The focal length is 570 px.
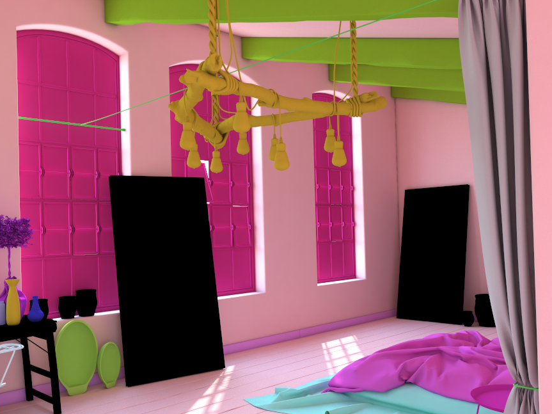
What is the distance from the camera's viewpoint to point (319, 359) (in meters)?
6.74

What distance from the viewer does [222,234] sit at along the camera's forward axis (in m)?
7.46

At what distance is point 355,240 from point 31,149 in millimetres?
5507

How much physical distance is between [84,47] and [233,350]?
13.2 ft

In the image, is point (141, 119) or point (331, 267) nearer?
point (141, 119)

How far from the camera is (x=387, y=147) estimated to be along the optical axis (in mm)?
9972

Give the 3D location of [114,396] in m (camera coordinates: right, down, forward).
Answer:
(-1.55, 1.82, 5.37)

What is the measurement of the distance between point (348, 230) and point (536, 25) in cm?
685

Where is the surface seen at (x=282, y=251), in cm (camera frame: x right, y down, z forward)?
(9, 63, 795)

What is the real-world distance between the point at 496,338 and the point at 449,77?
11.3 feet

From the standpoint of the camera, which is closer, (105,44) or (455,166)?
(105,44)

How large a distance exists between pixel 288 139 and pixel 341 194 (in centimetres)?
163

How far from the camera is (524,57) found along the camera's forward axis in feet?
9.48

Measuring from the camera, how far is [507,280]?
2.80 meters

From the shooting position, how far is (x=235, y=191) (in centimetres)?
767

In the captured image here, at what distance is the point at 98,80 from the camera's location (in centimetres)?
629

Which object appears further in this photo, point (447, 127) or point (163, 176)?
point (447, 127)

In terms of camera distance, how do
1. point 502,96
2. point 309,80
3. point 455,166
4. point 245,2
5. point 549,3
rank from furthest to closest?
point 455,166, point 309,80, point 245,2, point 502,96, point 549,3

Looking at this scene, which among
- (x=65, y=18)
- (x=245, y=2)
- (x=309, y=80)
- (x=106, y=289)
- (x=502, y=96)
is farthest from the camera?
(x=309, y=80)

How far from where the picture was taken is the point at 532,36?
2698 mm

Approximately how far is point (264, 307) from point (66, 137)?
339cm

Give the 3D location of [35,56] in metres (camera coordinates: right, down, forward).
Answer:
(-2.47, -1.54, 5.79)

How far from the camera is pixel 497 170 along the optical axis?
3028 millimetres
